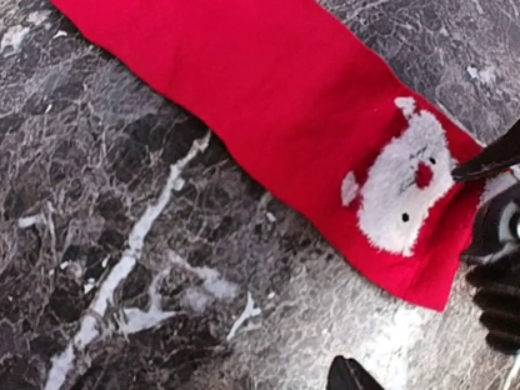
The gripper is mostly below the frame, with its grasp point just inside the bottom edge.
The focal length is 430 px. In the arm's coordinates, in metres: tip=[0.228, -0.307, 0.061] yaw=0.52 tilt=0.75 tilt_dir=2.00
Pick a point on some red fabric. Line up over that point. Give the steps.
Red fabric: pixel (304, 105)
Spot straight below the gripper: (211, 354)
Offset right in the picture ~ 0.037 m
Offset up in the picture ~ 0.091 m
Picture right, in the arm's axes = (cos(yaw), sin(yaw)) = (cos(0.52), sin(0.52)) = (0.868, 0.497)
Picture up, in the arm's axes = (-sin(yaw), cos(yaw)) = (-0.497, 0.868)
Move = offset right * picture right + offset up * picture up = 0.037 * (0.868, 0.497) + 0.091 * (-0.497, 0.868) = (-0.013, 0.097) m
New position = tip + move = (0.228, -0.307) + (-0.013, 0.097) = (0.215, -0.210) m
Length of the move = sqrt((-0.013)**2 + 0.097**2) = 0.098 m
Lined up before moving (within 0.02 m)? 0.098 >= 0.02, so no
